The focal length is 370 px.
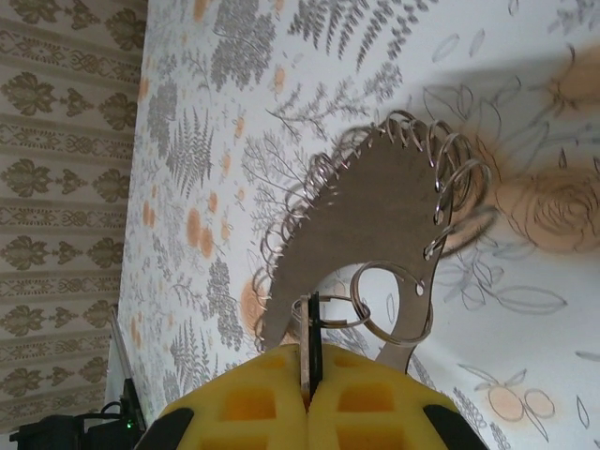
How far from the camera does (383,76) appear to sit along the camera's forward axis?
17.2cm

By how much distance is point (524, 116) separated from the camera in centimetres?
12.1

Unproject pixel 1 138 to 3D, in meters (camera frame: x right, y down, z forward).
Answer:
(-0.497, -0.142, 0.596)

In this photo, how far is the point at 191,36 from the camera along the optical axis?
1.329ft

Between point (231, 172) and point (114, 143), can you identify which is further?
point (114, 143)

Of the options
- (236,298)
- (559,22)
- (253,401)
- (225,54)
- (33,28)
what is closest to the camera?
(253,401)

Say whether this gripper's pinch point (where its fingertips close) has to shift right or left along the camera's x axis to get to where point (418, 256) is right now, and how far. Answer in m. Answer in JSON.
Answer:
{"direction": "right", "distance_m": 0.046}

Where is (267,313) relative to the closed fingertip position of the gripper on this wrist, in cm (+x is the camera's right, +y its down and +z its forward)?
(-2.5, 2.5, 15.8)

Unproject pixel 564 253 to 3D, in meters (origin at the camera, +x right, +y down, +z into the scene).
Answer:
(0.080, 0.009, 0.110)

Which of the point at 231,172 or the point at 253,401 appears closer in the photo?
the point at 253,401

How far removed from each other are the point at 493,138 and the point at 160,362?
470 millimetres

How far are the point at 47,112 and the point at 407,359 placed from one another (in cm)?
71.1

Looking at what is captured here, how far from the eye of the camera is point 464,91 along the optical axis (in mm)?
138

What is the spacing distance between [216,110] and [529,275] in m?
0.297

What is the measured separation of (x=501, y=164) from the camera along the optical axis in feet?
0.416

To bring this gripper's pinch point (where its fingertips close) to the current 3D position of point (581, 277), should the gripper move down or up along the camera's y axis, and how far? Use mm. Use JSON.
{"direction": "up", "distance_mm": 20}

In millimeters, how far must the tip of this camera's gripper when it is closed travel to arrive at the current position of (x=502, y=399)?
77

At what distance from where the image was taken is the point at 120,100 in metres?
0.670

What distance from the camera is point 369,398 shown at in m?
0.071

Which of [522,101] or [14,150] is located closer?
[522,101]

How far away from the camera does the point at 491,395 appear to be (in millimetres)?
127

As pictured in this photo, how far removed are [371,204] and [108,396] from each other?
34.35 inches

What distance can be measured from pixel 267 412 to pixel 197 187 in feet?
1.081

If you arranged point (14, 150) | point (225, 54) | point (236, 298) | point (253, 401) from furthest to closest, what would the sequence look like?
point (14, 150), point (225, 54), point (236, 298), point (253, 401)

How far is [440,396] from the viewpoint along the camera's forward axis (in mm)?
66

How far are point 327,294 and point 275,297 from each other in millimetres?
56

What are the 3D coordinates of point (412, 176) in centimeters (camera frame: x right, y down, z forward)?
(4.6, -2.0, 15.3)
